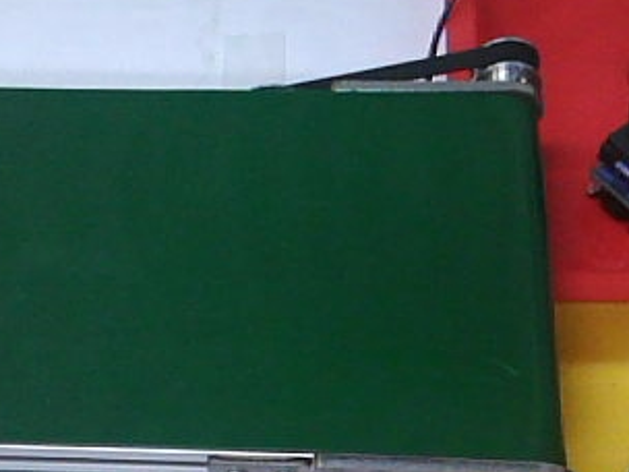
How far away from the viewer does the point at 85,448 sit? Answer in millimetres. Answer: ~316 millimetres
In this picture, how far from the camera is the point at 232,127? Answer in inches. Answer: ~15.2 inches
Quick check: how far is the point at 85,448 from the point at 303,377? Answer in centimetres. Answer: ~7.2 centimetres
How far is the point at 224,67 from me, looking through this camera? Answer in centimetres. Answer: ~50.1 centimetres
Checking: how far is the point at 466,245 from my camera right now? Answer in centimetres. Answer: ~35.4 centimetres
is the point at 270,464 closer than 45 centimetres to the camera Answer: yep
